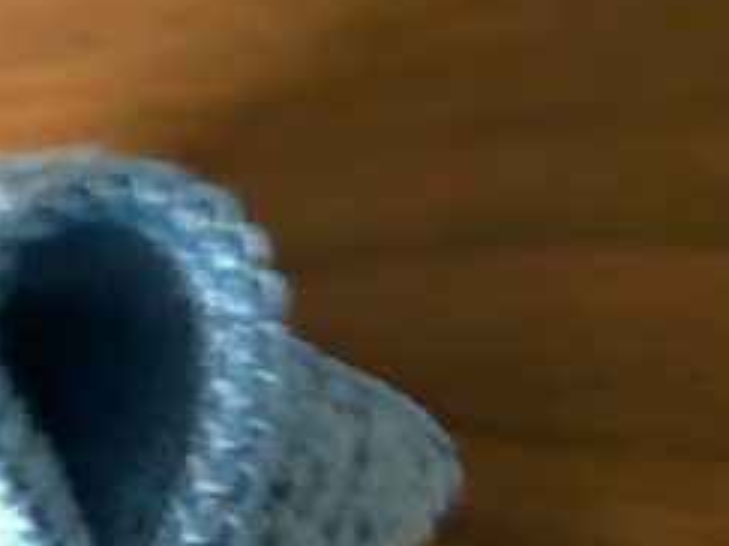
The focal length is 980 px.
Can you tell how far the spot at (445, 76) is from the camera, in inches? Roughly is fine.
5 inches.
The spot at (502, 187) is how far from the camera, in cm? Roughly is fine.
13 centimeters.
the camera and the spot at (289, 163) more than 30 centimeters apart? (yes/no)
No.
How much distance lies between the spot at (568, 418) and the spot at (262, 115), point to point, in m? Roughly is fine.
0.06 meters.
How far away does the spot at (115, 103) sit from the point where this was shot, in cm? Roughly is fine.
15 centimeters.
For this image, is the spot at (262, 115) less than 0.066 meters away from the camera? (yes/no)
No.
